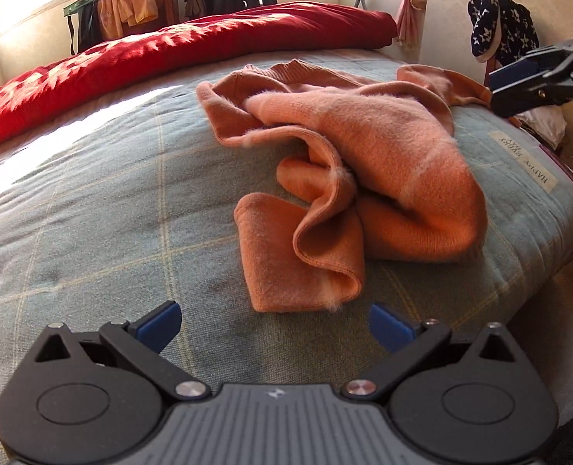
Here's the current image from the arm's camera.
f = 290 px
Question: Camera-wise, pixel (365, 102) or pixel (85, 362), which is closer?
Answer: Pixel (85, 362).

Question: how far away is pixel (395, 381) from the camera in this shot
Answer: 6.2 centimeters.

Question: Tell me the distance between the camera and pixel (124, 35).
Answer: 123.3 centimeters.

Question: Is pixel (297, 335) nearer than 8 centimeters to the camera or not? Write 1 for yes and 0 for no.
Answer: 0

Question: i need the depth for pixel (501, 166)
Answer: 34.2 centimeters.

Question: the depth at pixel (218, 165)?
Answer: 30.6 centimeters.

